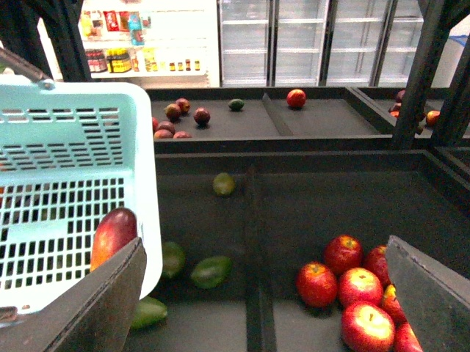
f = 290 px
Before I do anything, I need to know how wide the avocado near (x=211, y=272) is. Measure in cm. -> 5.8
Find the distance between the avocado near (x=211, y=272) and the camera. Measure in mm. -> 572
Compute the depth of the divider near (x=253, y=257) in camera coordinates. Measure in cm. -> 64.3
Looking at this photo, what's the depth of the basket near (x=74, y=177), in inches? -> 20.2
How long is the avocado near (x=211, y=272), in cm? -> 8.5
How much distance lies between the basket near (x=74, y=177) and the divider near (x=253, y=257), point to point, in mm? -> 390
